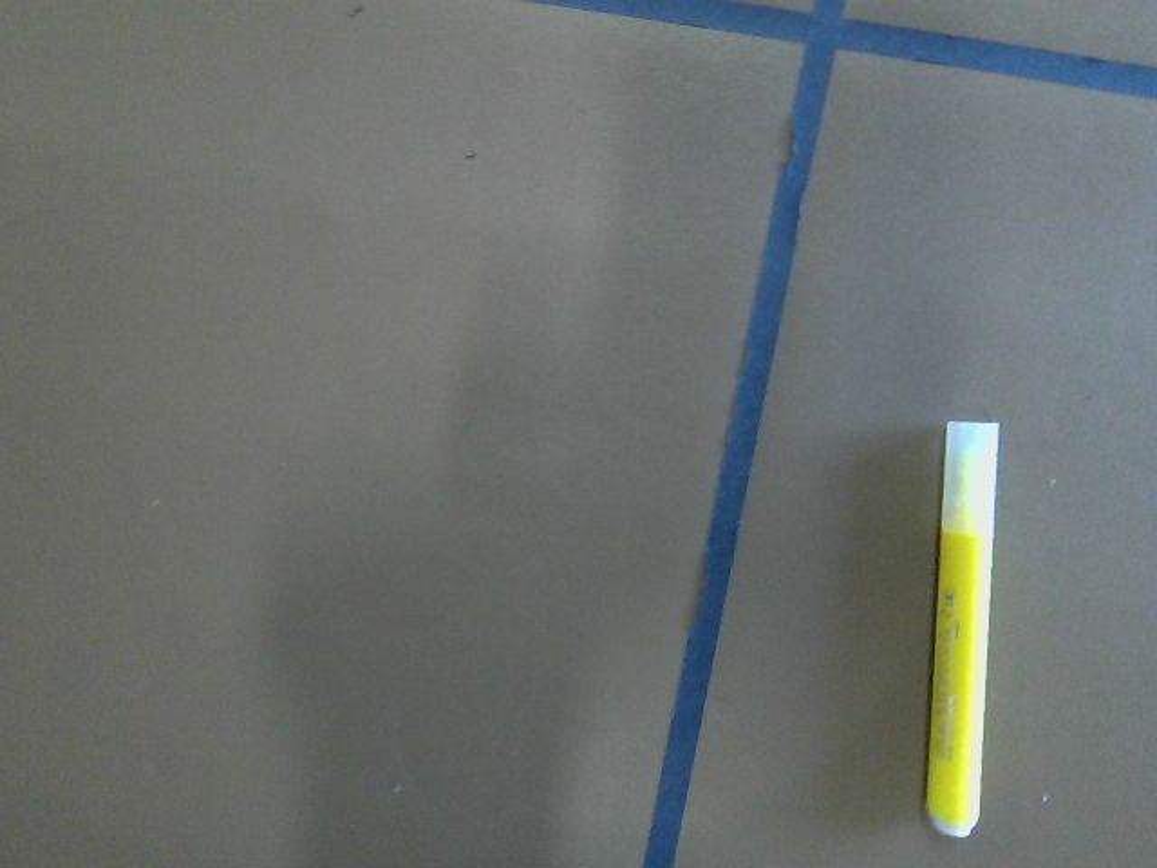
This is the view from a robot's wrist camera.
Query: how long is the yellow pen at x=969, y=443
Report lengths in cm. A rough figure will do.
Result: Around 13 cm, longest side.
